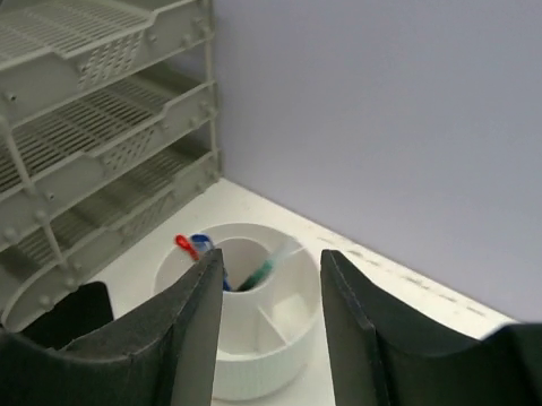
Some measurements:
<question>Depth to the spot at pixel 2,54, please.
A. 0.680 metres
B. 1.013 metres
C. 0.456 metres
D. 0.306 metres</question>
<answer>C.</answer>
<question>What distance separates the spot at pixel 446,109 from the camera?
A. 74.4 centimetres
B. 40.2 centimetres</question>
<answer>B.</answer>
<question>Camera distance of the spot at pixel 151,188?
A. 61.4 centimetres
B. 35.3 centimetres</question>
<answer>A.</answer>
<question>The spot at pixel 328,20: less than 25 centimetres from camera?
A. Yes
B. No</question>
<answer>B.</answer>
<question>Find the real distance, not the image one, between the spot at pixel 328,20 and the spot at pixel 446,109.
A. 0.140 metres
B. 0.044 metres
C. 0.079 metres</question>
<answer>A.</answer>
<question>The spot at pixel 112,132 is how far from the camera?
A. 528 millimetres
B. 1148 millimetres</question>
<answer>A.</answer>
